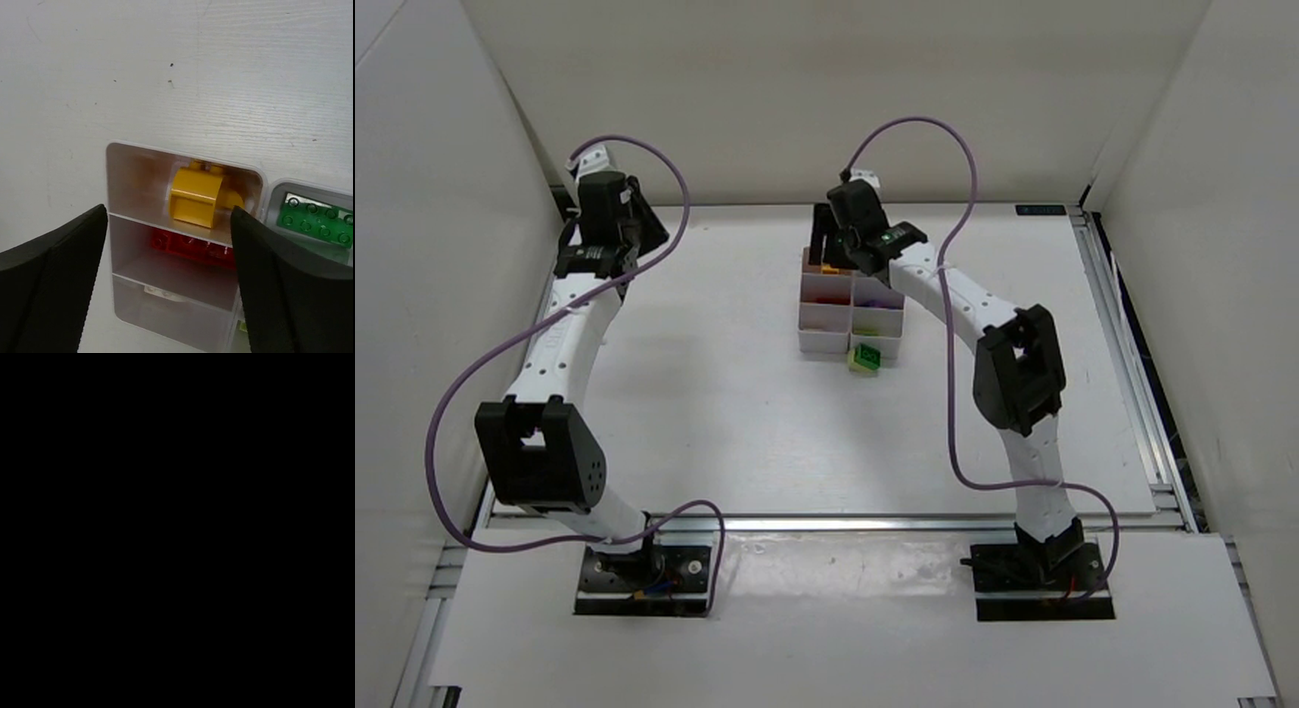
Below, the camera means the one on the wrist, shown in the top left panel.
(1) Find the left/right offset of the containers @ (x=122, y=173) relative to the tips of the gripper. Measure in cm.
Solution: left: 3.2 cm
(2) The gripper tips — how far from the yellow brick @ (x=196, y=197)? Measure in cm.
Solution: 4.6 cm
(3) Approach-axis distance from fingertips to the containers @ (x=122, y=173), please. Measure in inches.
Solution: 1.7 in
